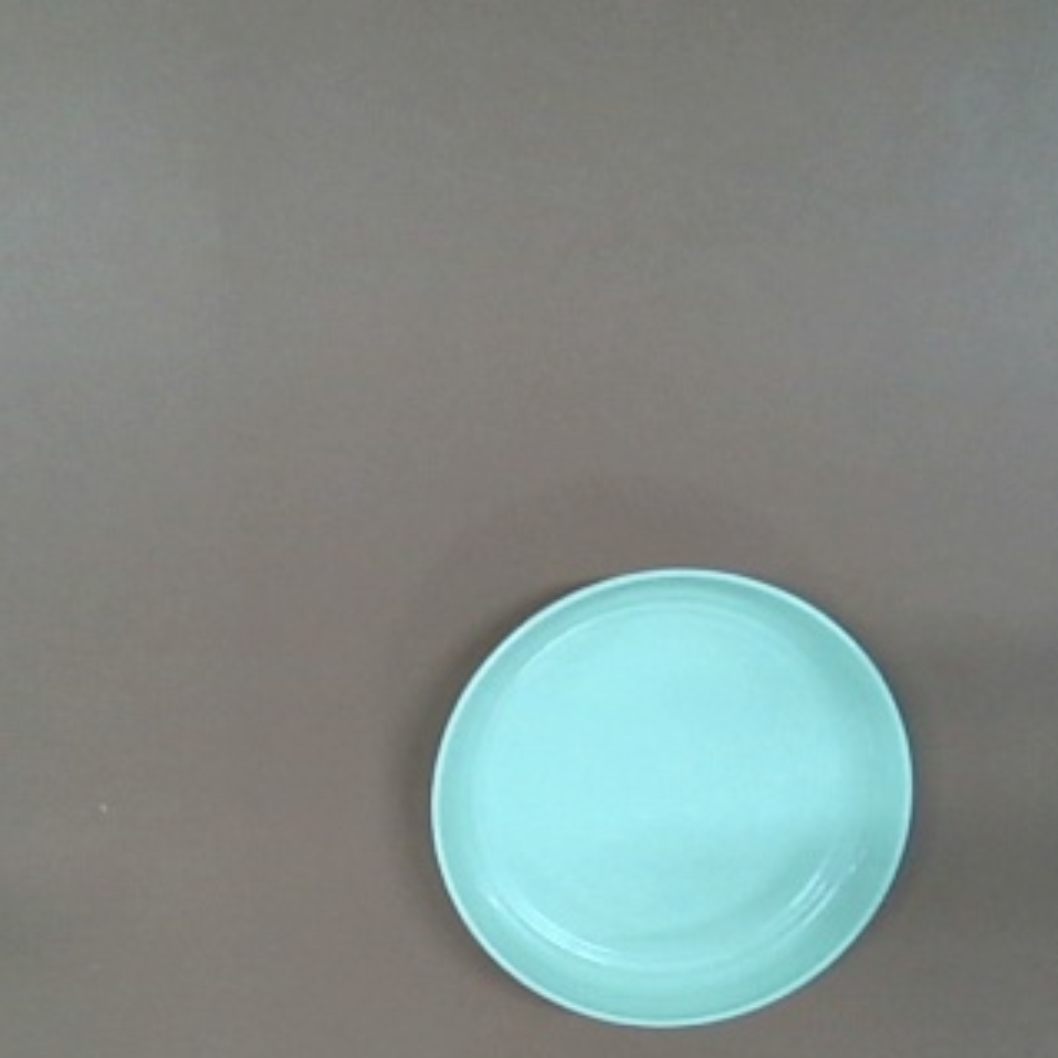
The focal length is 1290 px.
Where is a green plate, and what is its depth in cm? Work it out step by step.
Pixel: (674, 771)
Edges: (432, 799), (910, 799)
Size in pixels = 910 - 432 = 478 px
Real size: about 19.6 cm
Distance = focal length * real size / size in pixels = 1290 * 19.6 / 478 = 52.9 cm
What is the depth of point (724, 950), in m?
0.56
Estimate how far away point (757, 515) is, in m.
0.52
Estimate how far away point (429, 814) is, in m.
0.55
